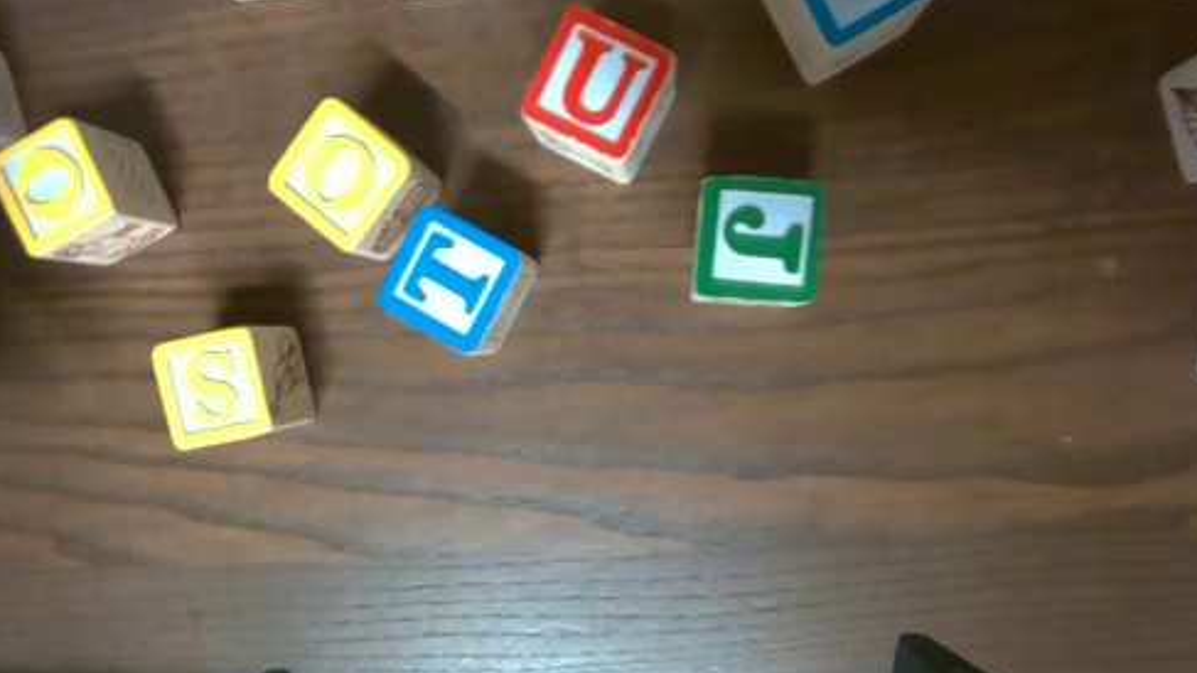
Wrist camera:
How far off is the wooden cube near [74, 178] from the yellow-topped cube near [227, 372]?
A. 67mm
B. 21mm
C. 38mm
D. 121mm
A
Depth to the wooden cube near [74, 178], please.
A. 101mm
B. 216mm
B
Can you estimate how wide the wooden cube near [74, 178] actually is?
A. 26mm
B. 41mm
C. 16mm
D. 10mm
B
